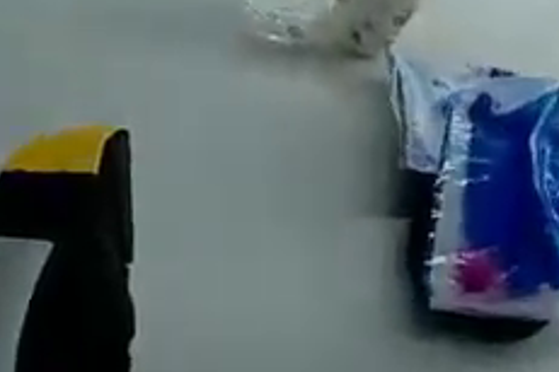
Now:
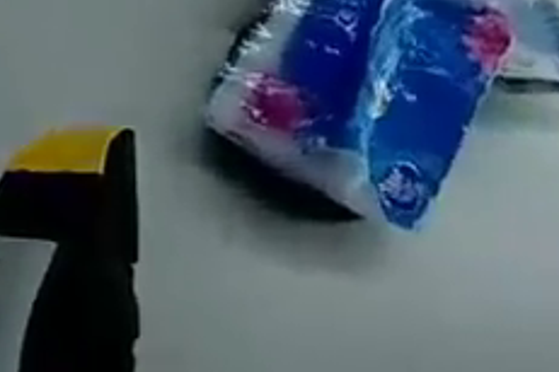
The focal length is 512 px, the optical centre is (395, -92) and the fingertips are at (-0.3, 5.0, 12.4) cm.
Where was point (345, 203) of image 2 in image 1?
[551, 321]
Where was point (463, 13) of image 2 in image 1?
out of view
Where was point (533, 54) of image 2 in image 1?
out of view
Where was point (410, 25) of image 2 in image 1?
[546, 164]
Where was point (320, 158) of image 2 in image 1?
[533, 297]
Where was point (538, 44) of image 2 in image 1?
out of view
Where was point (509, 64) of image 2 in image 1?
out of view
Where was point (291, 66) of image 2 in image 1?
[473, 232]
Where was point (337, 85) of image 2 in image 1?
[515, 234]
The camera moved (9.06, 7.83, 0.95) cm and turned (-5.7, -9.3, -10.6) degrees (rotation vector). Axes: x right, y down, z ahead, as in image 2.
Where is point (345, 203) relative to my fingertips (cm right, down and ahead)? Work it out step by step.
In image 1: (551, 321)
Lens distortion: too large to triangulate
Depth ≈ 17.2 cm
Right of the camera ≈ -1.9 cm
Down from the camera ≈ 11.3 cm
Offset = (right, down, depth) − fingertips = (-1.9, 11.3, 17.2) − (-0.3, 5.0, 12.4) = (-1.6, 6.3, 4.8) cm
Between the fingers? no
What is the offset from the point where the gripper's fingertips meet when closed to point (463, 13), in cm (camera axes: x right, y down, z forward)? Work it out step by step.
In image 1: out of view, so can't triangulate
Depth ≈ 26.1 cm
Right of the camera ≈ 3.5 cm
Down from the camera ≈ 5.5 cm
Offset = (right, down, depth) − fingertips = (3.5, 5.5, 26.1) − (-0.3, 5.0, 12.4) = (3.8, 0.5, 13.7) cm
Between the fingers? no
